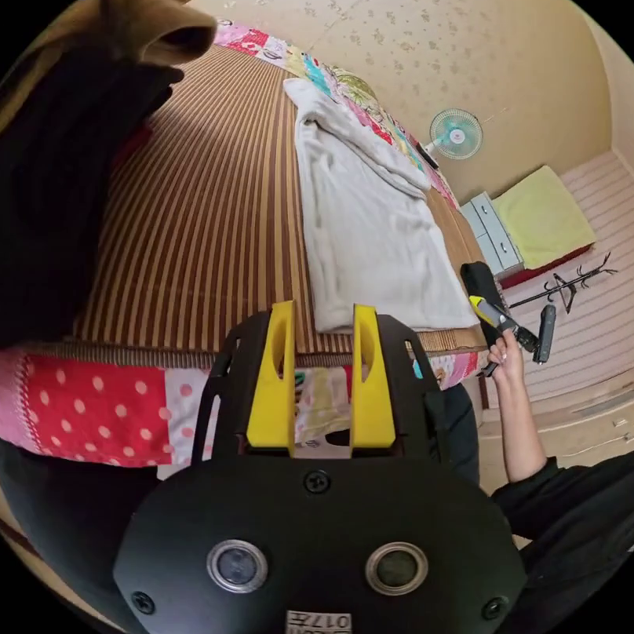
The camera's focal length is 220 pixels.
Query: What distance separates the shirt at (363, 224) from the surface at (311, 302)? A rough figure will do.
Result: approx. 19 cm
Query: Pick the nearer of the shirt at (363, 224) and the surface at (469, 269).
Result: the shirt at (363, 224)
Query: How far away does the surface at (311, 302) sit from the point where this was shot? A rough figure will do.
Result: approx. 23 cm
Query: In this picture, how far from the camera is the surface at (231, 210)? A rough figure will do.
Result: approx. 20 cm
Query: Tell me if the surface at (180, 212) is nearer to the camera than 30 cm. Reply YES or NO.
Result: YES
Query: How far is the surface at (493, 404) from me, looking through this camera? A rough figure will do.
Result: approx. 218 cm
